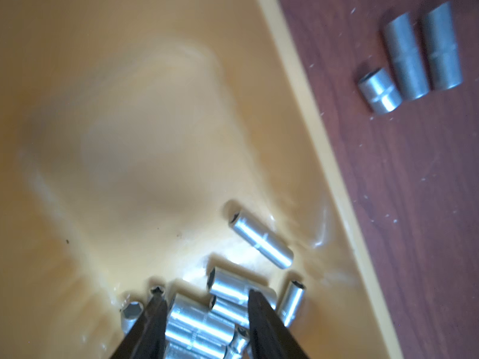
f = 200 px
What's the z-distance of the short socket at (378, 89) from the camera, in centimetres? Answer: 12.3 centimetres.
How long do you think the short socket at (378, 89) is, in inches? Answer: About 1.0 inches.
